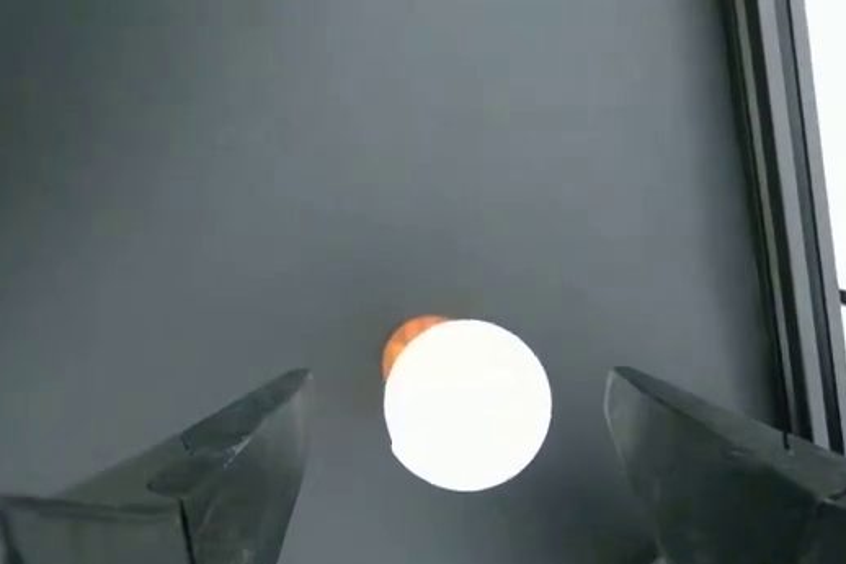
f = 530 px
1. Tell me the distance between the camera and the orange bottle. Give it in centimeters.
13.7
2. how far to strafe and how far to raise or lower to aim at the orange bottle
Give it in centimeters. Use signs: + is right and up.
[+0.5, -1.9]
